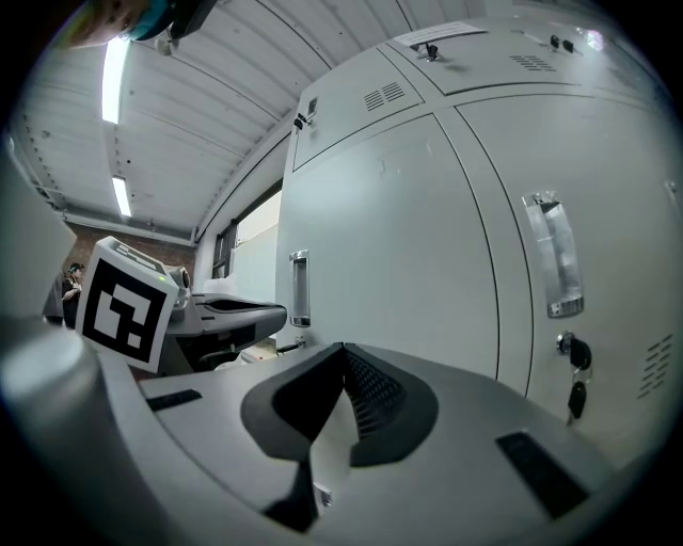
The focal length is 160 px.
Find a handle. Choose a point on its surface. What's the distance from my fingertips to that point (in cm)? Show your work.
Where the fingertips would meet: at (334, 344), depth ≈ 10.7 cm
Handle: at (300, 319), depth ≈ 21.7 cm
Ahead = object depth - fingertip depth = 21.7 - 10.7 = 11.0 cm
Right of the fingertips ≈ -5.5 cm
Down from the fingertips ≈ 1.9 cm
Total distance = sqrt(ahead^2 + right^2 + down^2) = sqrt(11.0^2 + (-5.5)^2 + 1.9^2) = 12.4 cm
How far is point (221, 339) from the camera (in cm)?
11.4
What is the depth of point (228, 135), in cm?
129.1
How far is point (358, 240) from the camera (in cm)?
18.5
